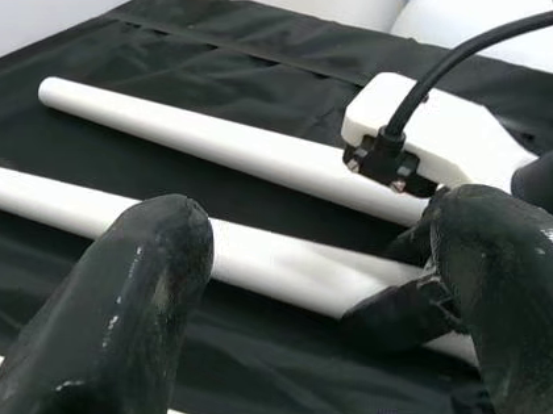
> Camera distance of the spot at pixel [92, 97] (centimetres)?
About 42.7 centimetres
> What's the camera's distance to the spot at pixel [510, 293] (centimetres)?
About 7.3 centimetres
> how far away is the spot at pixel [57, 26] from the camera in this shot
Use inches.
About 21.1 inches
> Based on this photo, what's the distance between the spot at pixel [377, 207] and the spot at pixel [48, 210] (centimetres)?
About 20.0 centimetres
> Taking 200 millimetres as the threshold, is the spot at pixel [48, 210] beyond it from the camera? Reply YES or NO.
YES
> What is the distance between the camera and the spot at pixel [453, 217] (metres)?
About 0.092 metres
